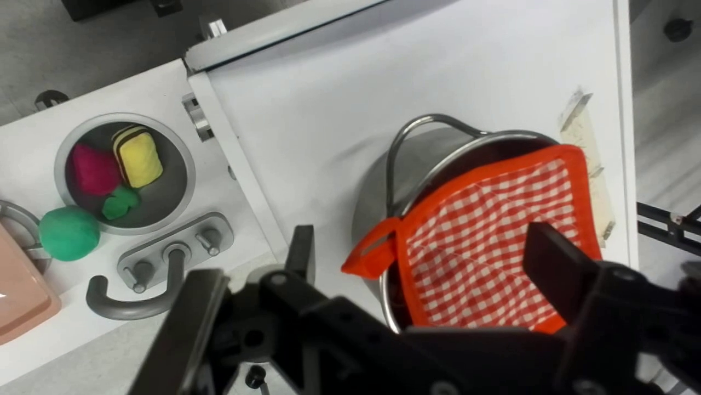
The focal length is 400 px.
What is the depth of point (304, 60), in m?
0.19
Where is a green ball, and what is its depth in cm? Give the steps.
Location: (69, 228)
Edges: (65, 206), (73, 260)
Size in the image = √((73 - 65)² + (260 - 206)²) = 55 px
Real size ≈ 6.6 cm
Depth = focal length × real size / size in the image = 400 × 6.6 / 55 = 48.0 cm
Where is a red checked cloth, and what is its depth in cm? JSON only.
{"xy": [453, 244], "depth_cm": 18.8}
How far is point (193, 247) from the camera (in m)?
0.57
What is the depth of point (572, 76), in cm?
24.7
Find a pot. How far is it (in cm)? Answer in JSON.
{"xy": [456, 148], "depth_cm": 18.1}
